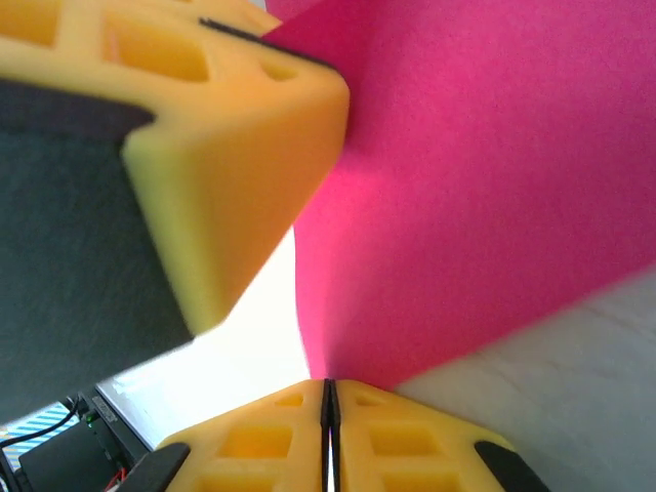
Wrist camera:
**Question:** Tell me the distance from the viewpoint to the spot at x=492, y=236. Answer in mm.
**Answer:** approximately 55 mm

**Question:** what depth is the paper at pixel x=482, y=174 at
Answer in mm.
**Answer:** approximately 53 mm

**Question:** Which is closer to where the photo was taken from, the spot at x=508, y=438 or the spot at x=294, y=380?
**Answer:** the spot at x=508, y=438

